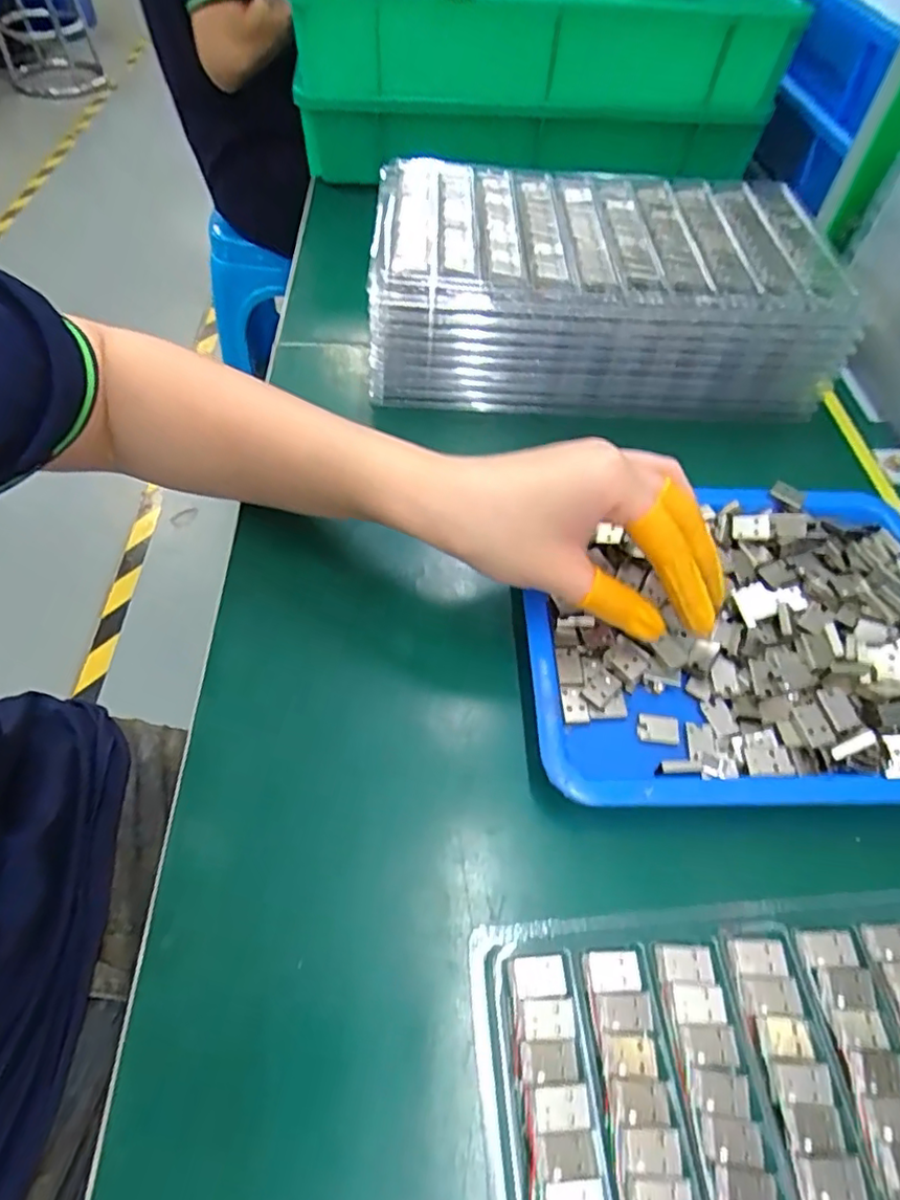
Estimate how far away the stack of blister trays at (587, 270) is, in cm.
43.2
